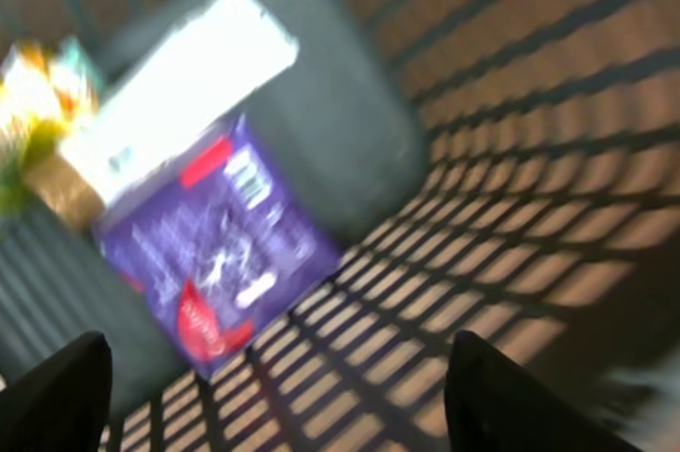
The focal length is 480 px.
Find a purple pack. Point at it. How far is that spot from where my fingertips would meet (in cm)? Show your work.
Where the fingertips would meet: at (266, 358), depth ≈ 9.5 cm
Purple pack: at (218, 247), depth ≈ 32.4 cm
Ahead = object depth - fingertip depth = 32.4 - 9.5 = 22.9 cm
Right of the fingertips ≈ -3.5 cm
Down from the fingertips ≈ 0.6 cm
Total distance = √(ahead² + right² + down²) = √(22.9² + (-3.5)² + 0.6²) = 23.2 cm
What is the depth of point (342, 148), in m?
0.39
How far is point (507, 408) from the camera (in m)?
0.07
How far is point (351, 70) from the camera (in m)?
0.39
